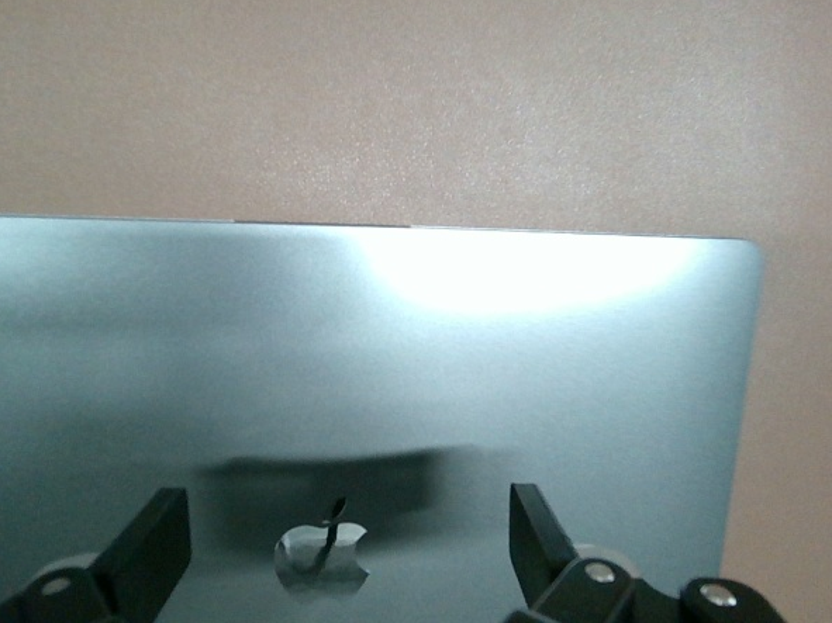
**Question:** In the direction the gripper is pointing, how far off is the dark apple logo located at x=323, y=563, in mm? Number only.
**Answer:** 16

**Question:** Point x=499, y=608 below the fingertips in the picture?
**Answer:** yes

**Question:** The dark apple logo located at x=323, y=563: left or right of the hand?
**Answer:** left

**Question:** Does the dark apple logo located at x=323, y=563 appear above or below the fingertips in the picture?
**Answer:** below

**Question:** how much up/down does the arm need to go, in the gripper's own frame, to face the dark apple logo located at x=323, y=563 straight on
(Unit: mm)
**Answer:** 31 down

